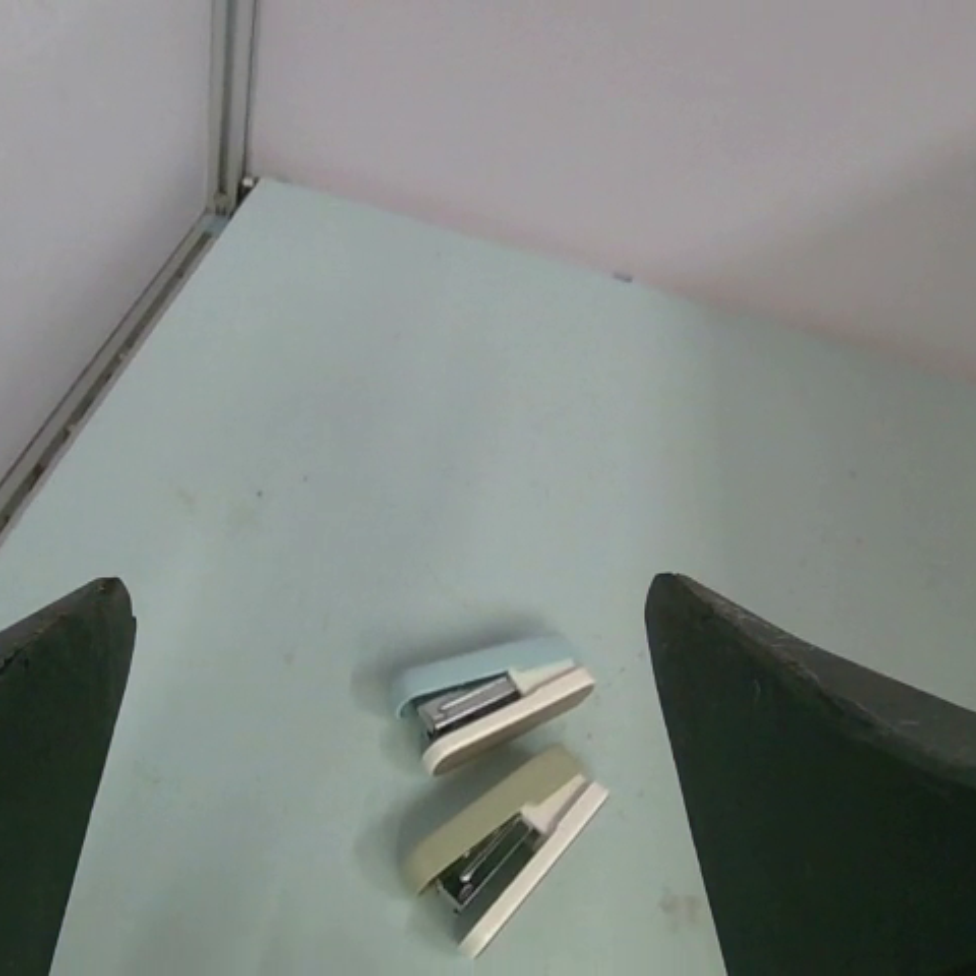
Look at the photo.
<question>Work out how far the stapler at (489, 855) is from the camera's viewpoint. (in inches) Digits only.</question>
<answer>15.5</answer>
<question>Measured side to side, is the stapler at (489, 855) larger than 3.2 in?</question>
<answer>no</answer>
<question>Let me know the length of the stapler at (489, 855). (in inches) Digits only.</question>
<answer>3.6</answer>
